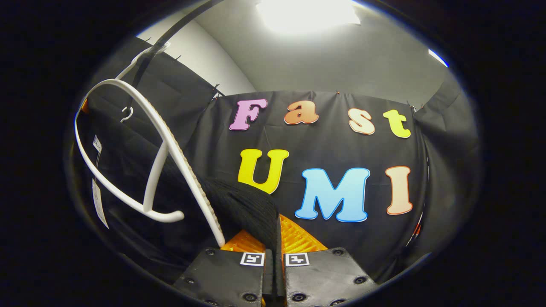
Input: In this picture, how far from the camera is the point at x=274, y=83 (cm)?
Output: roughly 236.3 centimeters
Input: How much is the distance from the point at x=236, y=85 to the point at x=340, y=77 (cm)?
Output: roughly 185.0 centimeters
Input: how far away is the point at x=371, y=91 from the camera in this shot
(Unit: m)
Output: roughly 1.690 meters
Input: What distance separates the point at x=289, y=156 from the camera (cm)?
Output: roughly 73.4 centimeters
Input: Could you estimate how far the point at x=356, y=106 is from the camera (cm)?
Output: roughly 74.5 centimeters
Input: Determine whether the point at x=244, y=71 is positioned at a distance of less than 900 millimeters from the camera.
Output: no
